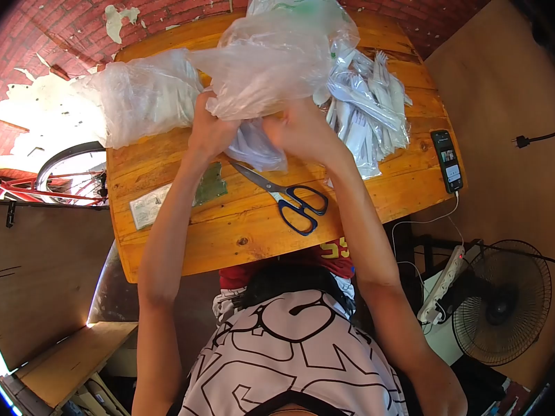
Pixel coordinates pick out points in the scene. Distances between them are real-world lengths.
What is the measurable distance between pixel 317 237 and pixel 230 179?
18.2 centimetres

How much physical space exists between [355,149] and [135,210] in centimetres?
41.2

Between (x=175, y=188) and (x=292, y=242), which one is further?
(x=292, y=242)

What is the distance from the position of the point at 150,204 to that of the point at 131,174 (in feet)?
0.27

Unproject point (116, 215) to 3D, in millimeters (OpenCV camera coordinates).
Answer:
(-315, 14, 332)

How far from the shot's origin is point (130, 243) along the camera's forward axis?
33.6 cm

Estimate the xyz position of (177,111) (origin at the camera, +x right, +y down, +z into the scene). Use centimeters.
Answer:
(-17.6, -17.2, 32.0)

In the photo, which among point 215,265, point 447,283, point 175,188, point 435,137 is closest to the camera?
point 175,188

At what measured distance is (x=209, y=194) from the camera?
352mm

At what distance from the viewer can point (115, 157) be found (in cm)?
33.3

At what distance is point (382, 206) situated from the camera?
38.9cm

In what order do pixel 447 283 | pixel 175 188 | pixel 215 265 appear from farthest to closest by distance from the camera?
pixel 447 283
pixel 215 265
pixel 175 188

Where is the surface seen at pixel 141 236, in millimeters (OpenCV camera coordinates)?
(-256, 54, 340)

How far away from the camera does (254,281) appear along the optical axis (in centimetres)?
45.3

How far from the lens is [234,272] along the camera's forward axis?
0.46 metres

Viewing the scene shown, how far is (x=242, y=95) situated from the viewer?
0.17 metres

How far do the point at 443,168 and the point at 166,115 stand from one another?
618mm

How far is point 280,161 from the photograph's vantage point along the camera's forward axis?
318mm

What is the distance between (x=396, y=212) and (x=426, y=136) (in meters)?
0.22

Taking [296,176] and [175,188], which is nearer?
[175,188]

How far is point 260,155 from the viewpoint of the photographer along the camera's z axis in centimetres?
31.2

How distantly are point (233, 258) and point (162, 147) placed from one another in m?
0.24
